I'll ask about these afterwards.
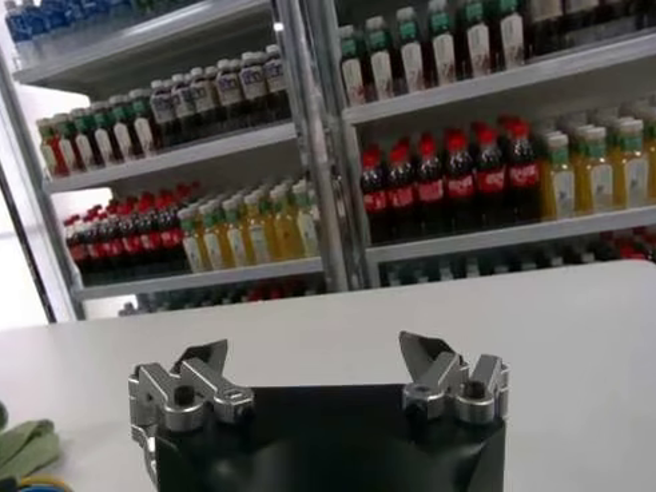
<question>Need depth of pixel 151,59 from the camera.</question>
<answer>Approx. 54.7 inches</answer>
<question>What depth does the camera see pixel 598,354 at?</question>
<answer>Approx. 17.1 inches</answer>
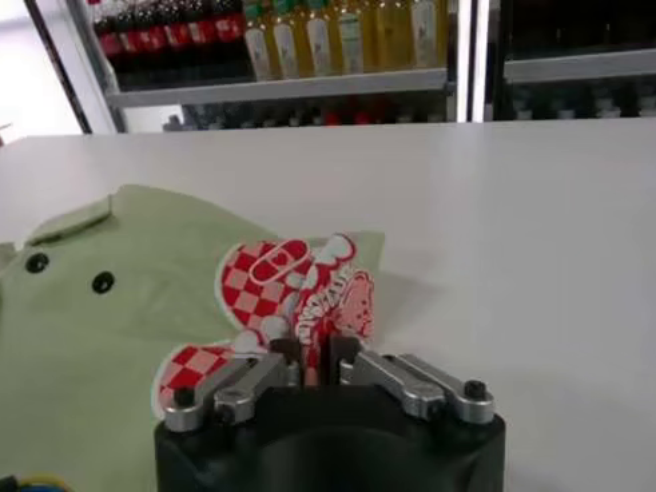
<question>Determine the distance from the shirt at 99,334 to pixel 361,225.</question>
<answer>Approx. 7.6 inches</answer>
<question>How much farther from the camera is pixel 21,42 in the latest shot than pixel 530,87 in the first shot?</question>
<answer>28.2 inches</answer>
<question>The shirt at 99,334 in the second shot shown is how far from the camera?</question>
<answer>Approx. 10.4 inches</answer>
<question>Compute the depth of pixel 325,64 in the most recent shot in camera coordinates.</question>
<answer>Approx. 37.1 inches</answer>
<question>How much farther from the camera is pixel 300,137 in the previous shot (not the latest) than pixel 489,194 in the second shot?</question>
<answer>29.5 inches</answer>
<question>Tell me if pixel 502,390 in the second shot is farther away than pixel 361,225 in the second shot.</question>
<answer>No</answer>
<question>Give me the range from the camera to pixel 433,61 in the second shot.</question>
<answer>Approx. 34.1 inches</answer>
